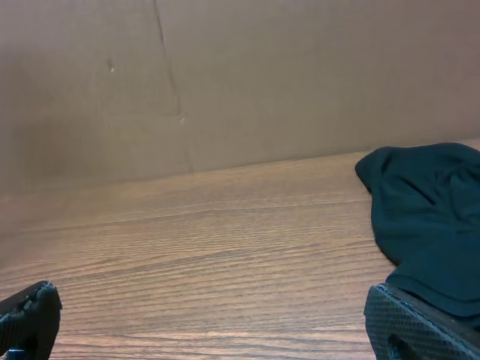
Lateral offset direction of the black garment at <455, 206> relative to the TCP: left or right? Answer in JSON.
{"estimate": "right"}

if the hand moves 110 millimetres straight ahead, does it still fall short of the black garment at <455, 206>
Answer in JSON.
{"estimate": true}

